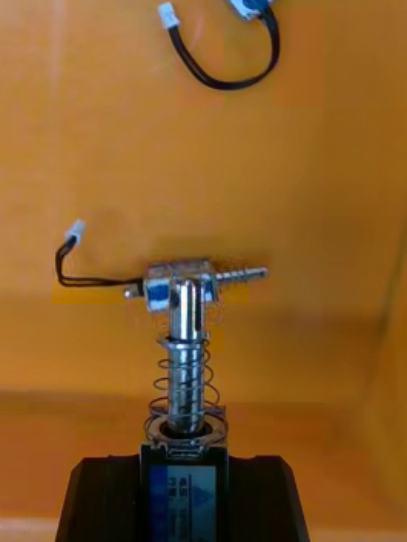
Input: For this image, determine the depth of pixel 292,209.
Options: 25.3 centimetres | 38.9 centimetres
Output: 25.3 centimetres
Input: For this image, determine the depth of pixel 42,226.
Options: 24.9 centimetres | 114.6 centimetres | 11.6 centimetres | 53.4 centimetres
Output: 24.9 centimetres
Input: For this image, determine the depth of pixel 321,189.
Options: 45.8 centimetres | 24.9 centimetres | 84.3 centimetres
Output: 24.9 centimetres
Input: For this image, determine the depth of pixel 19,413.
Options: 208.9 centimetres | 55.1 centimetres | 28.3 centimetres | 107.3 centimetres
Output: 28.3 centimetres
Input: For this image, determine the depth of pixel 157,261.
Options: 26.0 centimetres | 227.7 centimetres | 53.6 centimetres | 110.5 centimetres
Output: 26.0 centimetres
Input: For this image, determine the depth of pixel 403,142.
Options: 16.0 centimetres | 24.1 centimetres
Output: 24.1 centimetres
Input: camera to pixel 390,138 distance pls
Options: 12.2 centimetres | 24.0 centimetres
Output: 24.0 centimetres
